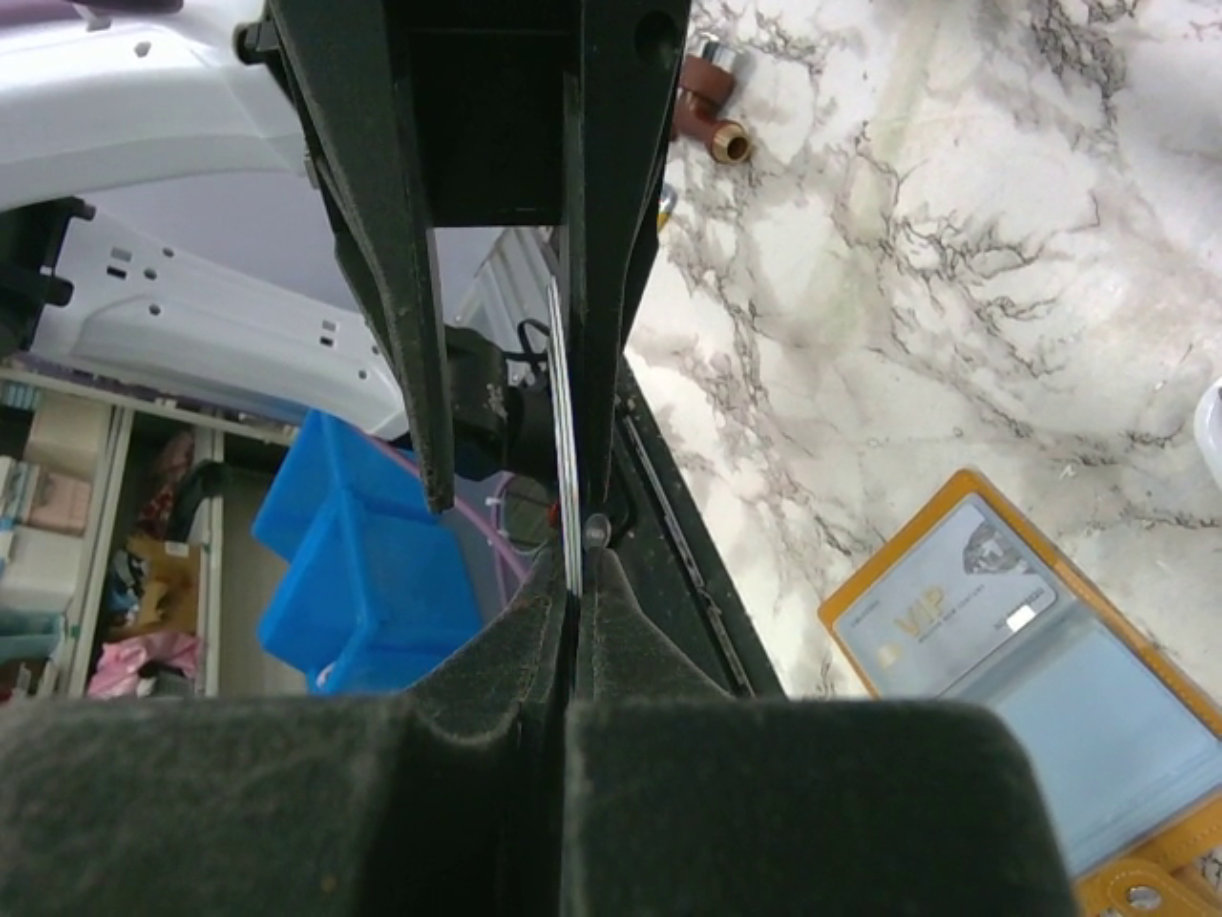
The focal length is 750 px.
The silvery VIP credit card at [969, 583], length end to end?
Answer:
about 3.6 in
What gripper opening do I need for the silvery VIP credit card at [969, 583]?
Answer:
about 2.1 in
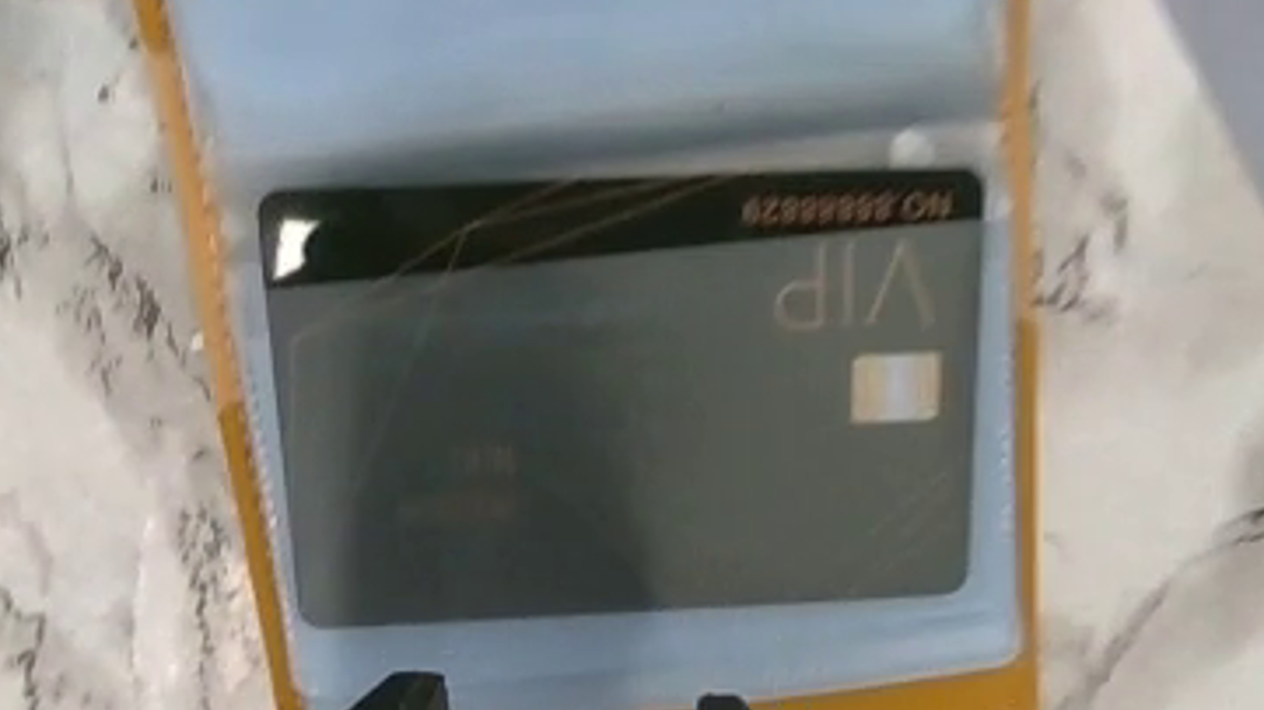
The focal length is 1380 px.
The black card at [565, 393], length end to end?
Answer:
about 3.3 in
What gripper opening do I need for the black card at [565, 393]?
Answer:
about 2.1 in
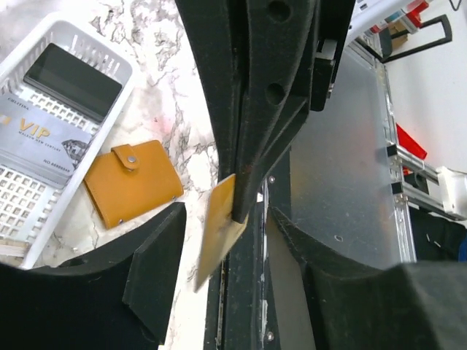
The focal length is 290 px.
What gripper opening do I need for the card holder at [130, 180]?
Answer:
about 4.1 in
